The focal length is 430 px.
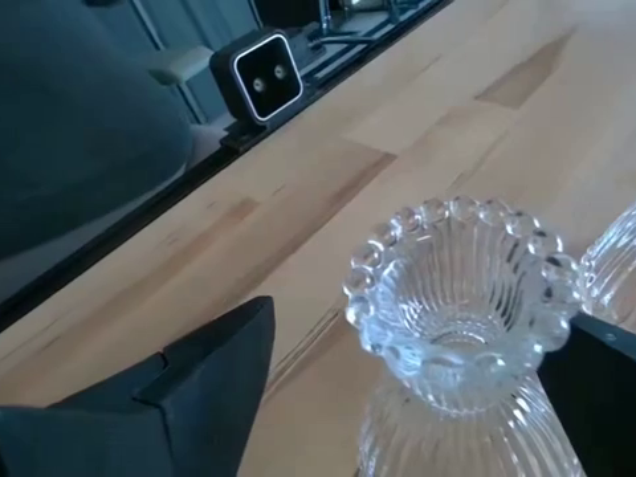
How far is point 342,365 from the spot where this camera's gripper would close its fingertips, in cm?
6.2

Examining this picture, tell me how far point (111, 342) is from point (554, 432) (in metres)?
0.179

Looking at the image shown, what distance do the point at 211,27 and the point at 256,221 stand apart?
1988 mm

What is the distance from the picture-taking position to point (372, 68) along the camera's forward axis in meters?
0.322

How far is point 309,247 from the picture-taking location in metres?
0.208

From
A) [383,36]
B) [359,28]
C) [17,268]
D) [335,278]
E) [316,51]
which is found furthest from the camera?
[359,28]

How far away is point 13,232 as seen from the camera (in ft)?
1.529

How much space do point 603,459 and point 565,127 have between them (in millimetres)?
198

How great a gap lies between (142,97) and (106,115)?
0.205 feet

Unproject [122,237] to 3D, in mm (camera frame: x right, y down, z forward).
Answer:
(-108, 0, 254)

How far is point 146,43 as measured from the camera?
5.797 ft

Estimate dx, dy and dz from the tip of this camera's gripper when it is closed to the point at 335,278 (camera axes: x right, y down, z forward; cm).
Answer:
(-1.5, -0.1, 8.3)

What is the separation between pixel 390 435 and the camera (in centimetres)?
13.7

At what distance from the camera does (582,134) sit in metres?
0.214

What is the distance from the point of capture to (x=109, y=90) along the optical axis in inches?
20.54

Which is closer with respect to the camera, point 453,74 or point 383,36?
point 453,74

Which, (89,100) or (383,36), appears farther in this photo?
(89,100)

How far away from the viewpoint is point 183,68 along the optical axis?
2.342ft

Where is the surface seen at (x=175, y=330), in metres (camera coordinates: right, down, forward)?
(-0.061, 0.040, 0.194)

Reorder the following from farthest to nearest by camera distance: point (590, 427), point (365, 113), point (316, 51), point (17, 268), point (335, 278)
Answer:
point (17, 268) > point (316, 51) > point (365, 113) > point (335, 278) > point (590, 427)

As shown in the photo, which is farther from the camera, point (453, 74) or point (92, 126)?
point (92, 126)

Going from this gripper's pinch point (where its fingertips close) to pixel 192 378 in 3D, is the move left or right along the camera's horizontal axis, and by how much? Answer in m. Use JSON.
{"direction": "left", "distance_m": 0.042}

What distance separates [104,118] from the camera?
0.514 metres

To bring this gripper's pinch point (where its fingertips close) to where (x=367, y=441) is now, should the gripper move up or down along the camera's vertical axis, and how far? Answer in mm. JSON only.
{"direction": "down", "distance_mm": 48}

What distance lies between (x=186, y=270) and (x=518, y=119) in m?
0.199

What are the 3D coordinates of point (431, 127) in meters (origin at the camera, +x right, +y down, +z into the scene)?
(0.068, -0.066, 0.251)

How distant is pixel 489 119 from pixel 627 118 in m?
0.073
